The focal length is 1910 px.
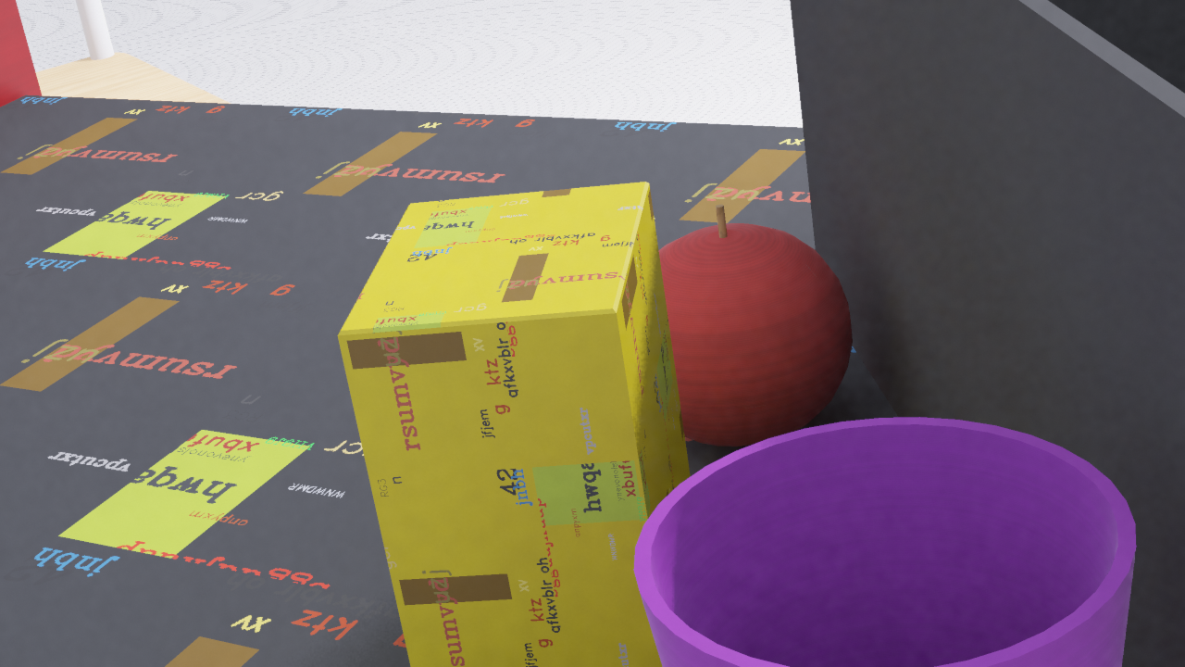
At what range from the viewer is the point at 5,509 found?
636mm

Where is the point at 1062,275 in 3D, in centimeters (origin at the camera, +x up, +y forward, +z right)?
(1.3, 41.8, 10.3)

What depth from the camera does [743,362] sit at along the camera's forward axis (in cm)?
56.4

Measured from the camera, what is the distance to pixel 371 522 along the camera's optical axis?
593 mm

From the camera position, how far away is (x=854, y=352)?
0.651 metres

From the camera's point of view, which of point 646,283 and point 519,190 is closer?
point 646,283

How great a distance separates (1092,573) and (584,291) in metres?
0.130

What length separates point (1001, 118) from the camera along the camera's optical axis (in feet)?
1.443

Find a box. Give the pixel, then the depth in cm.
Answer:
(518, 423), 42.6 cm

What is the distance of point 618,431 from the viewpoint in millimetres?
424

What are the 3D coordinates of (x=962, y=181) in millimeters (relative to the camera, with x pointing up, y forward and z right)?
(38, 482, 93)

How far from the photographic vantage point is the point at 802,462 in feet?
1.241

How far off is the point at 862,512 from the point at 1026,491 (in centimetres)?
3.4

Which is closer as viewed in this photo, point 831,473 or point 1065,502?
point 1065,502

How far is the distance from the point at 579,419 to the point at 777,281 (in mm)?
161

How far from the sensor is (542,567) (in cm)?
44.2

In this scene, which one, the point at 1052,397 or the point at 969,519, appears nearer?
the point at 969,519

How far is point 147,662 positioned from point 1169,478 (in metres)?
0.297
